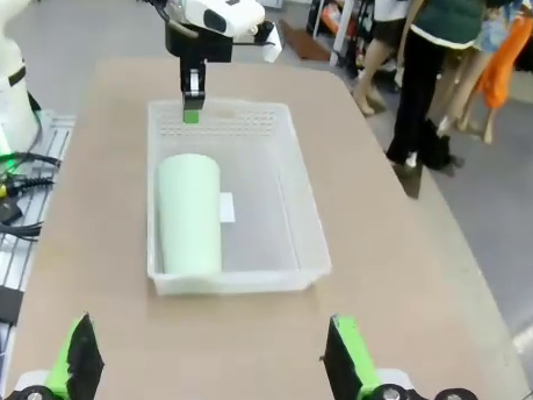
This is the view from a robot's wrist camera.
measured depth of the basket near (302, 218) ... 55.9 centimetres
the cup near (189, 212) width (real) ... 7.2 centimetres
